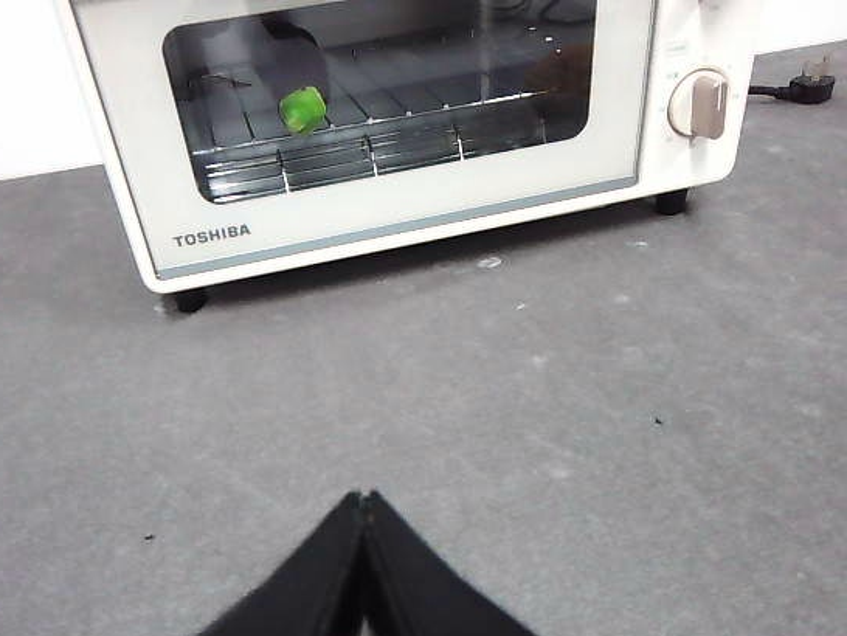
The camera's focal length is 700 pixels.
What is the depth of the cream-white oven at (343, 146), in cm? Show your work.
Physical span ≈ 35.8 cm
Endpoints: (103, 146), (736, 146)
Span in pixels = 736 - 103 = 633 px
Distance from the camera = focal length × physical span / span in pixels = 700 × 35.8 / 633 = 39.6 cm
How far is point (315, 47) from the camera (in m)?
0.355
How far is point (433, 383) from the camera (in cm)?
34.5
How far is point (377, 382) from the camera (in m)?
0.351
